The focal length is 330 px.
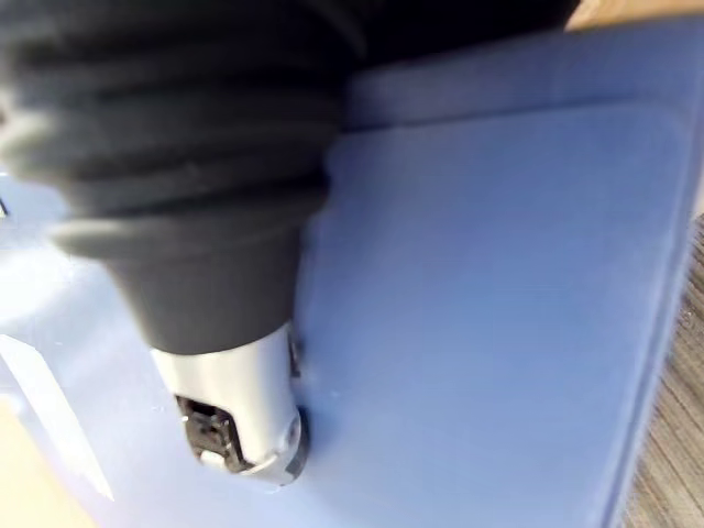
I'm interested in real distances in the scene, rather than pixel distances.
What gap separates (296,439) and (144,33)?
140 millimetres

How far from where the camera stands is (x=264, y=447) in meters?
0.127

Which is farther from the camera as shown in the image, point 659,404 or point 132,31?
point 659,404

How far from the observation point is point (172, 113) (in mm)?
84

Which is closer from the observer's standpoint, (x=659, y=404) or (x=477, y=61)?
(x=477, y=61)

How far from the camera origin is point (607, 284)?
96 mm

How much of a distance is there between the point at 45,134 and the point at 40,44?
22 mm

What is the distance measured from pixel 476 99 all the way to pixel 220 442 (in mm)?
144

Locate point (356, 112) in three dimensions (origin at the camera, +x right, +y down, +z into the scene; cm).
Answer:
(0.4, -4.5, 9.2)

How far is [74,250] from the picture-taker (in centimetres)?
8.7

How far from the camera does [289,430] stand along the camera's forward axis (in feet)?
0.435

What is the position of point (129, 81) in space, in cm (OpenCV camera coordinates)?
(-5.3, -4.8, 8.2)

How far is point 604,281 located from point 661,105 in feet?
0.163

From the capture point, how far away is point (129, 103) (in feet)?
0.276

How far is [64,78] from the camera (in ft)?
0.271

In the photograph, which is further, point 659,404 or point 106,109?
point 659,404

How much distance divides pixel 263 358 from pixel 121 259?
54 millimetres

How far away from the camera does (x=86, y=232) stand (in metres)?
0.083

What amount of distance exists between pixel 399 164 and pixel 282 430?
0.354ft

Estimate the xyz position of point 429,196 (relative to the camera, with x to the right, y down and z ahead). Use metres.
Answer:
(0.028, -0.026, 0.106)

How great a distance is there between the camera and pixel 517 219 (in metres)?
0.099
